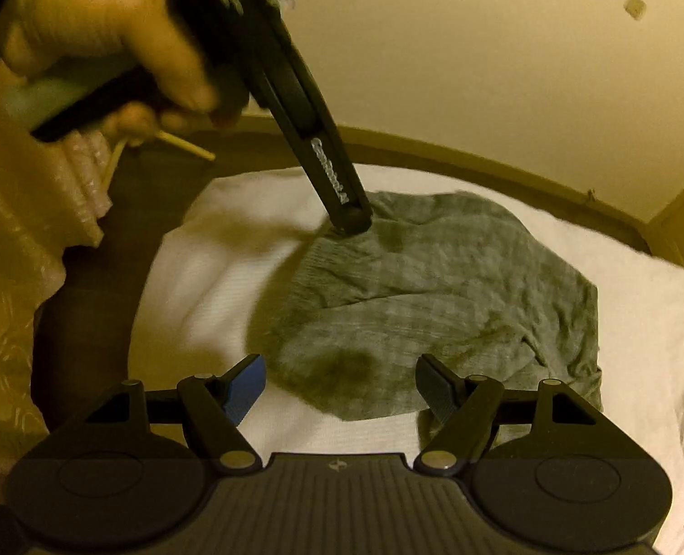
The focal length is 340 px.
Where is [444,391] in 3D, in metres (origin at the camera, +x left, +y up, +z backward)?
(-0.035, -0.039, -0.106)

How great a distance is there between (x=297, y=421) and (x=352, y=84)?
145.7cm

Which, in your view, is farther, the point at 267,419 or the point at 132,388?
the point at 267,419

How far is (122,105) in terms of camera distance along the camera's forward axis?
11.9cm

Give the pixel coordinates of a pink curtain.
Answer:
[20,258]

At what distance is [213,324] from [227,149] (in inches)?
55.89

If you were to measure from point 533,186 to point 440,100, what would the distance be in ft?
2.77

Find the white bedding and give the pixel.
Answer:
(651, 340)

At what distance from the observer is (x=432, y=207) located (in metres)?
0.29

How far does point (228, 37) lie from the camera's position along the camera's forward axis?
10.6 centimetres

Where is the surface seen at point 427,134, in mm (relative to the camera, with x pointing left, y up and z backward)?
(-429, 721, -1521)

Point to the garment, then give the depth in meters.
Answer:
[433,294], 0.244 meters

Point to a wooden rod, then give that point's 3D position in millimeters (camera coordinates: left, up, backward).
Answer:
[183, 145], at (724, 612, -1316)

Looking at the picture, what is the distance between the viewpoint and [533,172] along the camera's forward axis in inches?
64.45

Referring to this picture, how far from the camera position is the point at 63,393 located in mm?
753

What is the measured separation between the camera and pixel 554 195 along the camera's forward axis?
1.75 metres

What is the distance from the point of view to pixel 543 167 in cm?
158.4

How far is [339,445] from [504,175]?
1.87m

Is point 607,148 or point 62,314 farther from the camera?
point 607,148

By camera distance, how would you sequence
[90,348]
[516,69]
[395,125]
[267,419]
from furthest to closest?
[395,125] > [516,69] > [90,348] > [267,419]

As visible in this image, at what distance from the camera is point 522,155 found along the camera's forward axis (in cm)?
154.3
